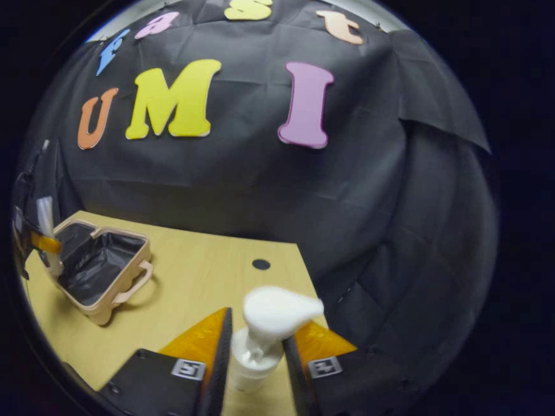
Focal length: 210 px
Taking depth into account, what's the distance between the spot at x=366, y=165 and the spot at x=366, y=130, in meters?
Roughly 0.153 m in a straight line.
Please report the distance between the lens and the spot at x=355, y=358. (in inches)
The depth is 2.3 in.
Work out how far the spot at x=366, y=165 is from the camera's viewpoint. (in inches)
About 28.8 in.
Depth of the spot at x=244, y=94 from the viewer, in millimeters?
The depth is 592 mm.
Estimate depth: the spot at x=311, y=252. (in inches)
Around 32.5 in.
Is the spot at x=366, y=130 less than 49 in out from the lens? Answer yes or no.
Yes.
